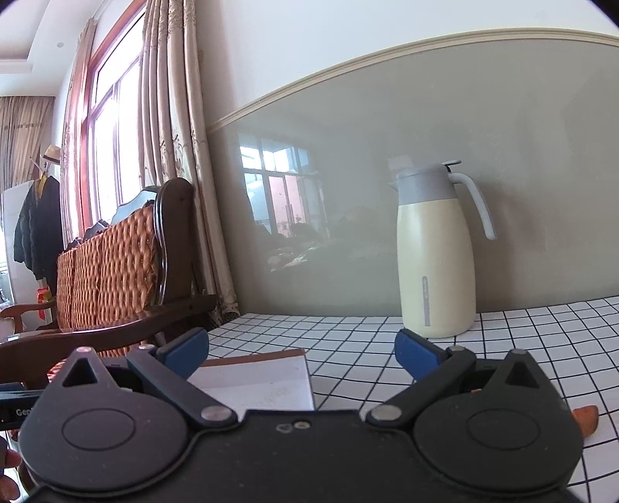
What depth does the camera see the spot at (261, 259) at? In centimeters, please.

75.5 centimeters

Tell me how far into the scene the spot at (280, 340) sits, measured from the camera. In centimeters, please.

54.0 centimeters

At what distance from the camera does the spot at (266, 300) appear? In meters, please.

0.770 meters

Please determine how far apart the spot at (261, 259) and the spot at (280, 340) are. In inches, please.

10.8 inches

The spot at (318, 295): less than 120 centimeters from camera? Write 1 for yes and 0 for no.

1

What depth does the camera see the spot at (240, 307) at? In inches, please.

32.3 inches

